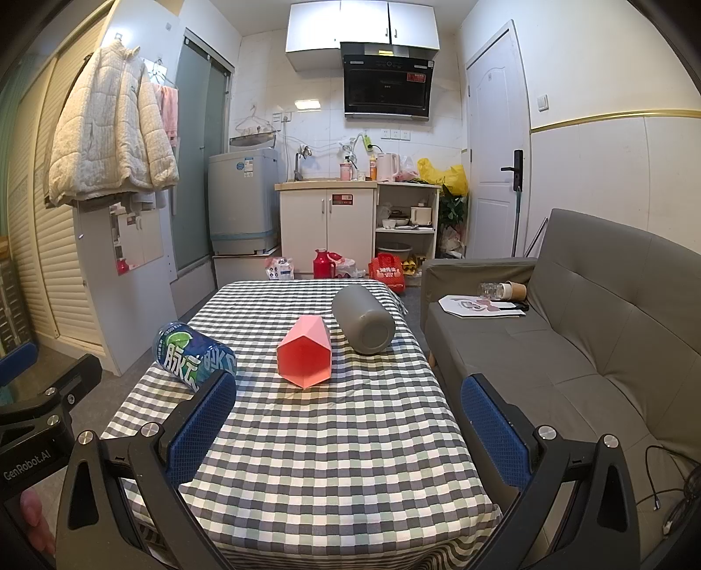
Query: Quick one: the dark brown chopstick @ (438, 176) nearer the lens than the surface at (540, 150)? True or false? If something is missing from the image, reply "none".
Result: none
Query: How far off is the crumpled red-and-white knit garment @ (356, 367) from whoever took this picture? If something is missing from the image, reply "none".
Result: none
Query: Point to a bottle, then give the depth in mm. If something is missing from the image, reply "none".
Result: (193, 358), 246 millimetres
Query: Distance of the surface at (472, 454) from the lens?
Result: 516 millimetres
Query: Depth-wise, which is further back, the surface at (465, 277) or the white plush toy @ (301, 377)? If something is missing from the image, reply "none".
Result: none
